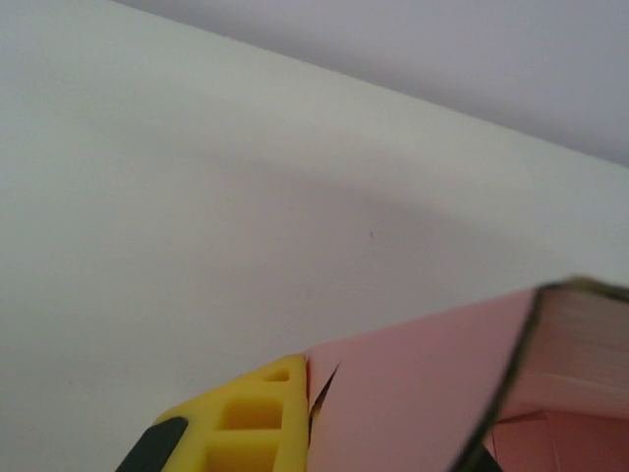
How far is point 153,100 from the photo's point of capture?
10.29 inches

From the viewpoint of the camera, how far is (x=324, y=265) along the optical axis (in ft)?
0.780

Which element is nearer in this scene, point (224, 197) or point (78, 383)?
point (78, 383)

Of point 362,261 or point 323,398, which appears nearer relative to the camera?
point 323,398

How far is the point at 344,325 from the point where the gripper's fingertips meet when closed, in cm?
13.0

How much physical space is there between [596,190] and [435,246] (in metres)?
0.225

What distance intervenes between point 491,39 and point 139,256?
1.118 ft

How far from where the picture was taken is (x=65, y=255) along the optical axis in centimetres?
19.4

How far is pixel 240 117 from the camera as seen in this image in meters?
0.278

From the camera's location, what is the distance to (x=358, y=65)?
374 mm

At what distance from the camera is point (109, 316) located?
0.609ft

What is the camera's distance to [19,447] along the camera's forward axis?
0.497 feet

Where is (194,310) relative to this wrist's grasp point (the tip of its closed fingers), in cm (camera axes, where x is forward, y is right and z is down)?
(10.7, -6.3, 0.4)

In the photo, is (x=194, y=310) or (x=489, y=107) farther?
(x=489, y=107)

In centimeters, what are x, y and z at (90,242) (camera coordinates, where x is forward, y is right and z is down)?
(20.1, -11.6, 0.3)

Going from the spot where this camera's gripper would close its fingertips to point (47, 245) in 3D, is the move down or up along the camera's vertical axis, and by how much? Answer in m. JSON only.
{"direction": "up", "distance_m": 0.030}

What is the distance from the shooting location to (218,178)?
24.6cm

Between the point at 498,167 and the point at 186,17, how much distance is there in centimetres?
31.1

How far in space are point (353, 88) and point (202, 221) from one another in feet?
0.628

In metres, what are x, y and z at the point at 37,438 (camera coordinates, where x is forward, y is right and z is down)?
(0.155, -0.111, 0.082)

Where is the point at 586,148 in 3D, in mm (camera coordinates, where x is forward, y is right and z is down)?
(434, 313, -99)

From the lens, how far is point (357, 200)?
27.3 centimetres

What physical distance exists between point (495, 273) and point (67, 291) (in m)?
0.269

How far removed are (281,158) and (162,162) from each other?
0.259 ft

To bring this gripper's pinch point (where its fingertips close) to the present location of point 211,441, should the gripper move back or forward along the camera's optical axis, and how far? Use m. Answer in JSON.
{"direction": "back", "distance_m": 0.035}

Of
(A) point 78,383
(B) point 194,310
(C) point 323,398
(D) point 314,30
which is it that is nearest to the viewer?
(C) point 323,398

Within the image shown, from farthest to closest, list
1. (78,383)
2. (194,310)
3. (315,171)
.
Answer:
(315,171) > (194,310) > (78,383)
